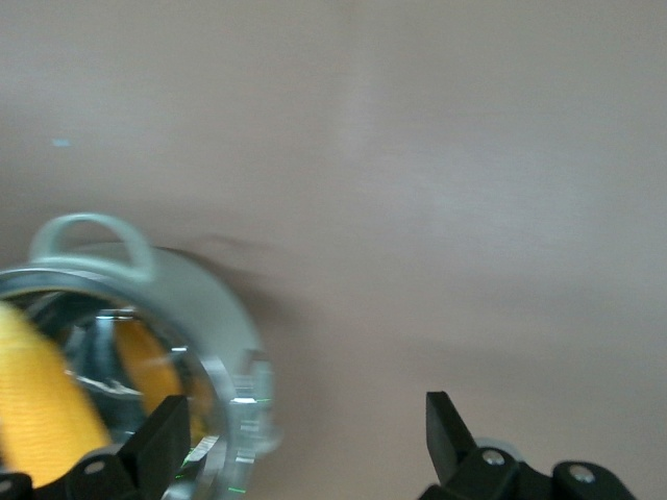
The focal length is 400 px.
fingertip-to-cob at (x=36, y=411) lateral offset - 0.174 metres to the left
TCP vertical move in camera frame for the cob at (x=36, y=411) - down
the cob at (x=36, y=411) forward separation from the jaw tips along the tool axis - 0.081 metres
